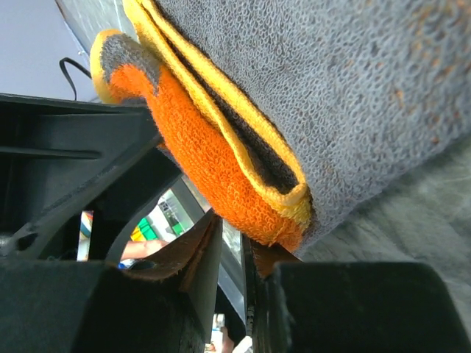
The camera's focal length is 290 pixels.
the grey-and-orange terry-cloth towel at (350, 92) separation from fingertips - 4 in.
